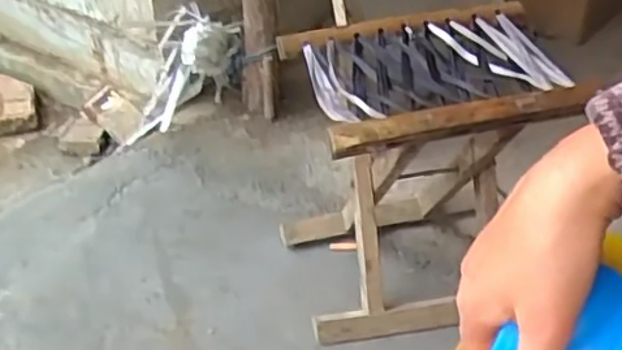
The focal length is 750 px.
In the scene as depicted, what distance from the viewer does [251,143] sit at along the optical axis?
109.4cm

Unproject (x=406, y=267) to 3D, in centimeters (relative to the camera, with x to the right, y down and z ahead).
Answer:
(11.6, 11.2, 89.7)

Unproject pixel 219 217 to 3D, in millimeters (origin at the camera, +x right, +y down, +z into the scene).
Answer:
(-118, 56, 973)

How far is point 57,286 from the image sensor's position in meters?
0.873

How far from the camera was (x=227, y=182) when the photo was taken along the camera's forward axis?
3.379ft

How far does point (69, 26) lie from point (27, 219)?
0.384m

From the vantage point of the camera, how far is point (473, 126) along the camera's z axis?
2.198 ft

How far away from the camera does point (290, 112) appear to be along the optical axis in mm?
1186

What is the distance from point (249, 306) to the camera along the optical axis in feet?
2.773

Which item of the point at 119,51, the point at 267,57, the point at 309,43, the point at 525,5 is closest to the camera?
the point at 309,43

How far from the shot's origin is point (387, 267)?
89.1cm

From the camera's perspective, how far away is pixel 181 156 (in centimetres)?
106.4

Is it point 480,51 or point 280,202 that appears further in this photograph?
point 280,202

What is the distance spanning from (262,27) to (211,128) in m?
0.169

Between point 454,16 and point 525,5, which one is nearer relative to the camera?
point 454,16

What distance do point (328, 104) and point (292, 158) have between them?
344 mm

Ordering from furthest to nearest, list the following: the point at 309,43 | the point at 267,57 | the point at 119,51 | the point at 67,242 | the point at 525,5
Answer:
the point at 525,5, the point at 119,51, the point at 267,57, the point at 67,242, the point at 309,43

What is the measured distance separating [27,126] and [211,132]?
31.8 cm

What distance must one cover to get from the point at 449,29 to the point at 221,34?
1.285 feet

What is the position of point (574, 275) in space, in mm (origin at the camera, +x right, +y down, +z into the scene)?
(118, 45, 326)

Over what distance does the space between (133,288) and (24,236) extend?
0.611 feet

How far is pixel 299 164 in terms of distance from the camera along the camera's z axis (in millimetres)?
1053
